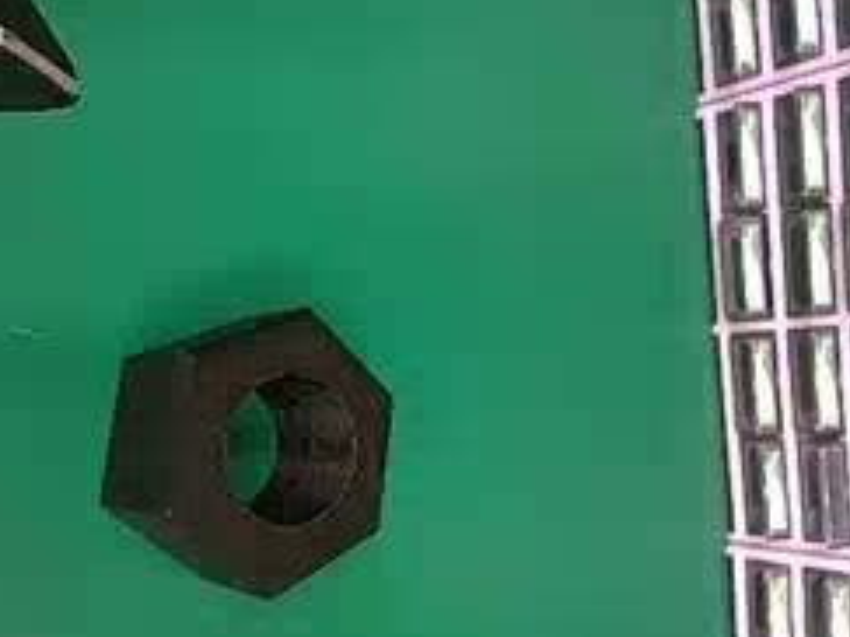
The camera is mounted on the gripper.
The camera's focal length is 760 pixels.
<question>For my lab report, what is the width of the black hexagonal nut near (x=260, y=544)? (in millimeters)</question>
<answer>Close to 92 mm.</answer>
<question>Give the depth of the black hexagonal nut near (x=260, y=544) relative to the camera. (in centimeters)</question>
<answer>Somewhere near 24 cm.</answer>
